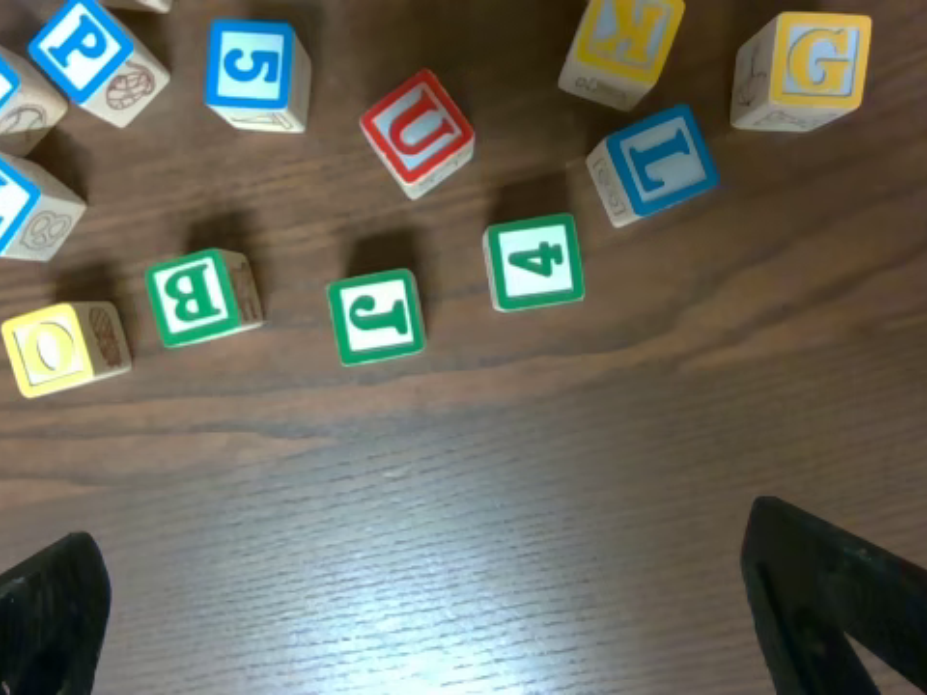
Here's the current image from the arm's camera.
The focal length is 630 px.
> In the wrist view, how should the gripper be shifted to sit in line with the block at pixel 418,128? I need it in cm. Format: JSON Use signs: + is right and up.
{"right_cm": 0.3, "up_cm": 4.9}
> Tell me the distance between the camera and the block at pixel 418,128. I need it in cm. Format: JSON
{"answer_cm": 21.5}
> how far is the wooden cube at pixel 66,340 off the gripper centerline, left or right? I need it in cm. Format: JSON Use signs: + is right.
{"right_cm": -12.5}
